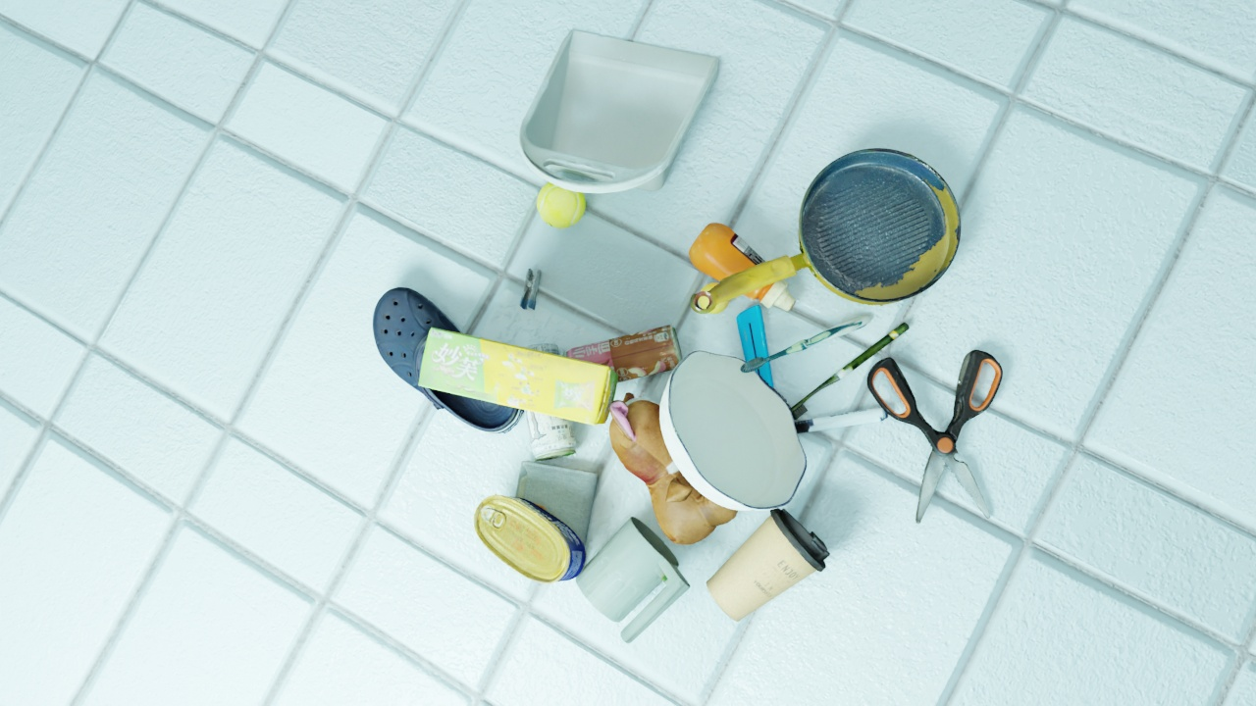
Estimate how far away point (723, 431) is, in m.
1.033
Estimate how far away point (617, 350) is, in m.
1.127
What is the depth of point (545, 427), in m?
1.135
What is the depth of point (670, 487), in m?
1.021
